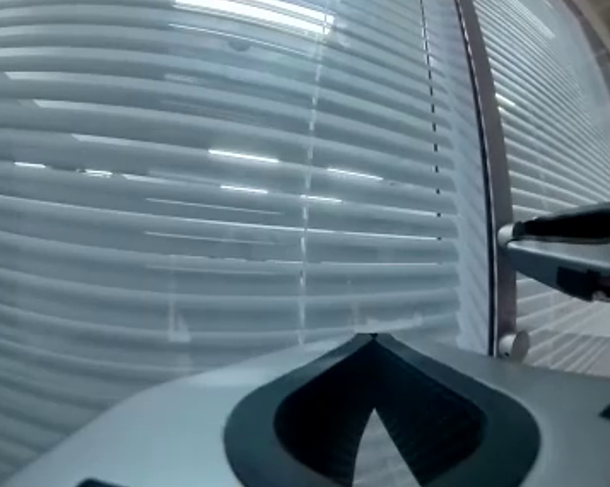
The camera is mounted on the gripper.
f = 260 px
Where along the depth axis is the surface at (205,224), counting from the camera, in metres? 0.151 metres
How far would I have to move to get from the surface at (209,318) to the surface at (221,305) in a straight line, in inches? 0.4 inches
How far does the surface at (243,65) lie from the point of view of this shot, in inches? 6.3 inches
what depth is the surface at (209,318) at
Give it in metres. 0.149 metres
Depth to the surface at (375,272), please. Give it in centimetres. 17.7 centimetres
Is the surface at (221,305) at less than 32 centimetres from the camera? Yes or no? Yes
